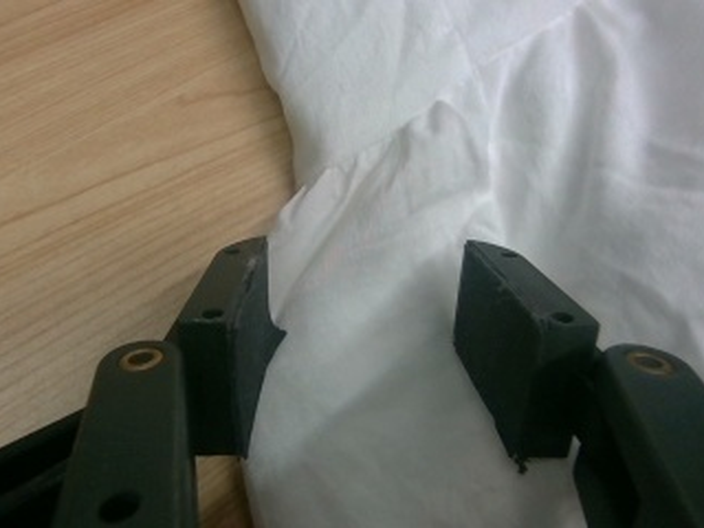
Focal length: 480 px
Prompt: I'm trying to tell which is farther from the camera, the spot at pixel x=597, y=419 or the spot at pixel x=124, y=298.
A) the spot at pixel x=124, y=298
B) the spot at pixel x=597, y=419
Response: A

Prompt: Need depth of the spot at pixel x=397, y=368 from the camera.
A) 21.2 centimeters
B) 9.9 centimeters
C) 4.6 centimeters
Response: B

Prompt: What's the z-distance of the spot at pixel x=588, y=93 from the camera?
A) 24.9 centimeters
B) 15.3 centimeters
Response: B

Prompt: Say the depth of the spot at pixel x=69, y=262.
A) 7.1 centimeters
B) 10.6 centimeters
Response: B

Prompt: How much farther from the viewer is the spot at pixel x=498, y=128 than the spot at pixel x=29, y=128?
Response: 2.1 centimeters

